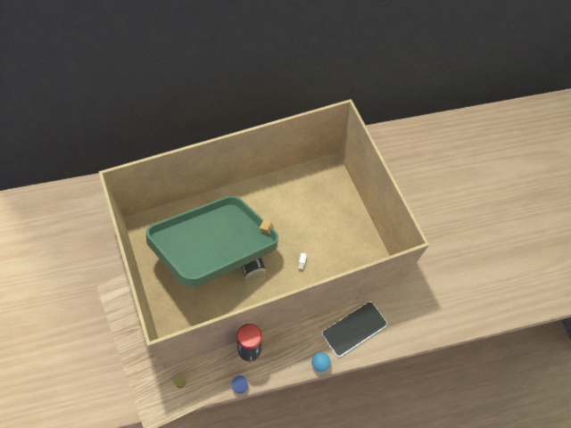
<question>Check whether the distance from the camera to the tray at column 210, row 241 is below 1 m. (yes/no)</question>
<answer>no</answer>
<question>I need to know which is nearer the camera, point column 475, row 343 or the ball at column 321, row 362.</question>
<answer>ball at column 321, row 362</answer>
<question>Looking at this photo, what's the depth of the phone at column 354, row 329? (Unit: metres) Leave out the unit.</question>
<answer>1.29</answer>
<question>Report the depth value at point column 256, row 61. (Unit: metres) Leave out the unit.</question>
<answer>1.34</answer>
<question>Work out how far point column 409, row 245 is from the camera's viewpoint. (Unit: metres) Leave out the unit.</question>
<answer>1.24</answer>
<question>Give me the depth of point column 108, row 171. (Unit: metres) Leave out the unit.</question>
<answer>1.20</answer>
